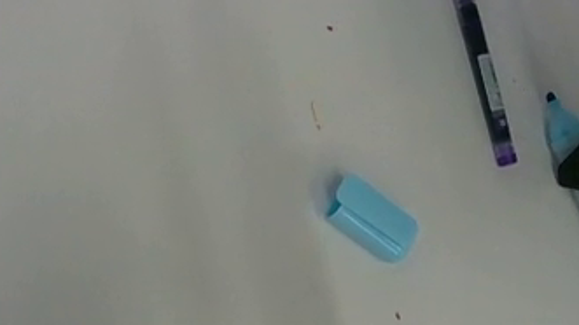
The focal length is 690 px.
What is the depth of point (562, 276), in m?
0.367
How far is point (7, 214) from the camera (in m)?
0.243
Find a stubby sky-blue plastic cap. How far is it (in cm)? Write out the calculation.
Position in the image: (362, 210)
Endpoints: (355, 242), (386, 199)
Size in the image = √((386 - 355)² + (242 - 199)²) = 53 px
Physical size ≈ 2.3 cm
Depth = focal length · physical size / size in the image = 690 · 2.3 / 53 = 29.9 cm
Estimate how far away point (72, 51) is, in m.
0.262
